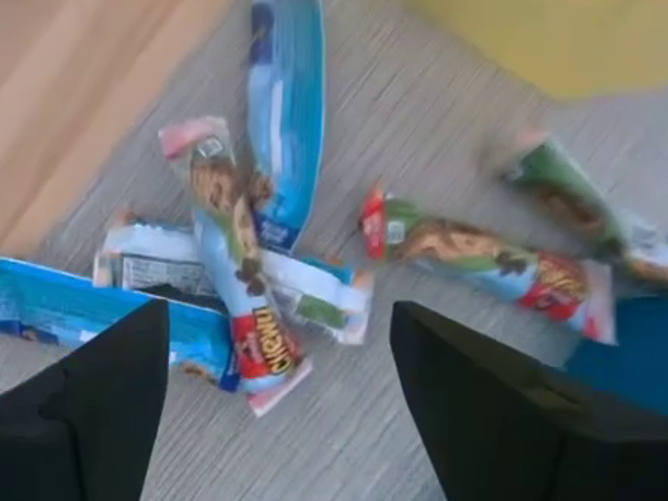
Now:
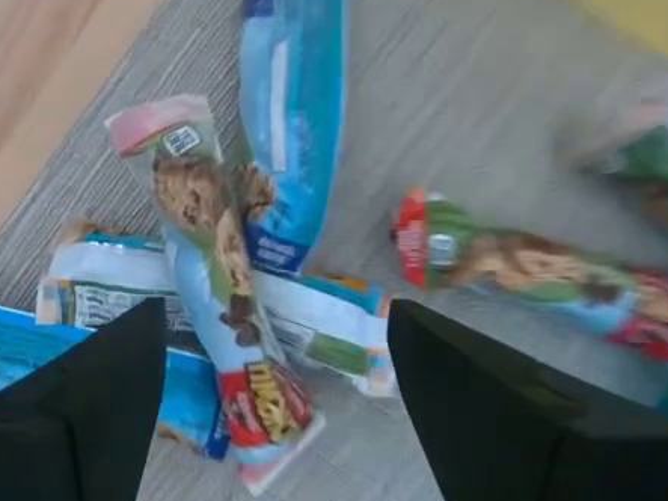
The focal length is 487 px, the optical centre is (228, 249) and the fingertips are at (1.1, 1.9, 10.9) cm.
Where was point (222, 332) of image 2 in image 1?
[237, 286]
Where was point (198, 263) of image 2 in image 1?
[219, 237]
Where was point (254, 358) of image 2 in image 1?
[260, 304]
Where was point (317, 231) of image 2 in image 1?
[305, 218]
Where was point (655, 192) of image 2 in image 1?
[545, 193]
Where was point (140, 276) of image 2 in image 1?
[174, 251]
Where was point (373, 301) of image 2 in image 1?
[347, 273]
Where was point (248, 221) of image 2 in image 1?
[254, 208]
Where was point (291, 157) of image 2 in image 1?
[286, 164]
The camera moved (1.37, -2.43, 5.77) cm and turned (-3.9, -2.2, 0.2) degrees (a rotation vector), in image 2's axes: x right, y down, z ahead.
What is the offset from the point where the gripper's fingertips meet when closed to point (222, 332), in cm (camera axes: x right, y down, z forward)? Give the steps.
In image 1: (237, 286)
Lens distortion: small
Without the rotation = (237, 286) rotated by (3.9, 2.2, -0.2) degrees = (256, 253)
Parallax in y = 253 - 332 = -79 px
Pixels from centre = 253 - 249 = 4 px
Depth = (focal length × move down - pixels from centre × move ahead) / parallax = (487 × (-2.43) - 4 × 5.77) / (-79) = (-1183.41 - 23.08) / (-79) = -1206.49 / (-79) = 15.3 cm
Right of the camera = (x - centre x) × depth / focal length = (222 - 228) × 15.3 / 487 = -0.2 cm
Down from the camera = (y - centre y) × depth / focal length = (332 - 249) × 15.3 / 487 = 2.6 cm
From the fingertips = (right, down, depth) - fingertips = (-0.2, 2.6, 15.3) - (1.1, 1.9, 10.9) = (-1.3, 0.7, 4.4) cm
Between the fingers? no
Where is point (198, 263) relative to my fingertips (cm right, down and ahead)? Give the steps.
In image 1: (219, 237)
Lens distortion: small
Without the rotation = (219, 237) rotated by (3.9, 2.2, -0.2) degrees = (238, 204)
Parallax in y = 204 - 263 = -59 px
Pixels from centre = 204 - 249 = -45 px
Depth = (focal length × move down - pixels from centre × move ahead) / parallax = (487 × (-2.43) - (-45) × 5.77) / (-59) = (-1183.41 - (-259.65)) / (-59) = -923.76 / (-59) = 15.7 cm
Right of the camera = (x - centre x) × depth / focal length = (198 - 228) × 15.7 / 487 = -1.0 cm
Down from the camera = (y - centre y) × depth / focal length = (263 - 249) × 15.7 / 487 = 0.5 cm
From the fingertips = (right, down, depth) - fingertips = (-1.0, 0.5, 15.7) - (1.1, 1.9, 10.9) = (-2.1, -1.4, 4.8) cm
Between the fingers? no
